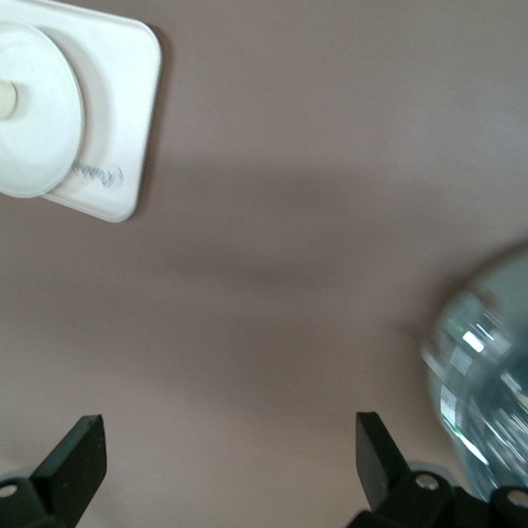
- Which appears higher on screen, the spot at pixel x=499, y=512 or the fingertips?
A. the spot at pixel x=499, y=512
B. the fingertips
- B.
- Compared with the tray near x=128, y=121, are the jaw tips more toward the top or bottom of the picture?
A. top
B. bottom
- B.
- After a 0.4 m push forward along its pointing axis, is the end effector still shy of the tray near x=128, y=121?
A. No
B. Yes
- A.
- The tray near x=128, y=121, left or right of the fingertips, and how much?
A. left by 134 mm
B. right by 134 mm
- A.
